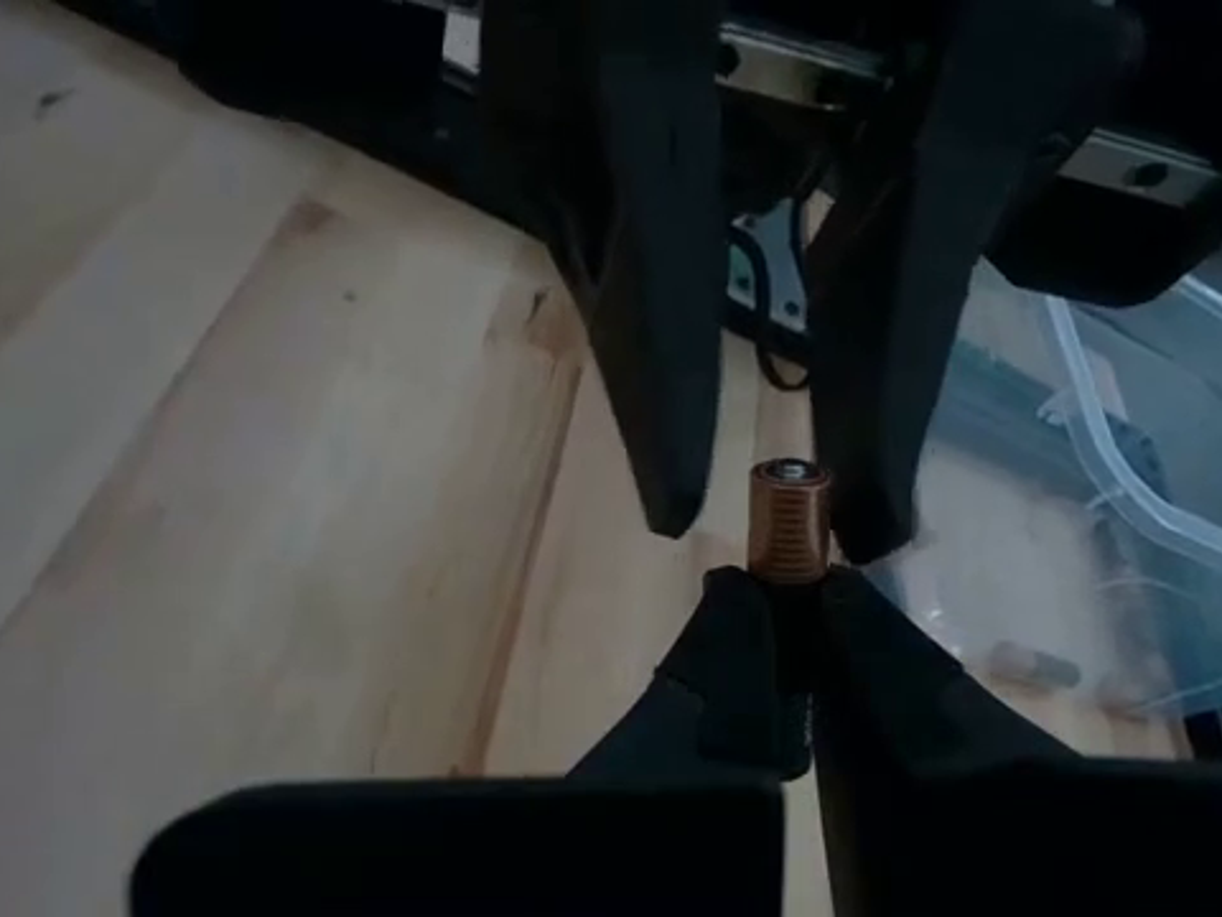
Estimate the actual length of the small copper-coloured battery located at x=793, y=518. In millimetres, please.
Roughly 15mm.
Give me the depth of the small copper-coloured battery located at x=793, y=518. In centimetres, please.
Roughly 9.9cm.
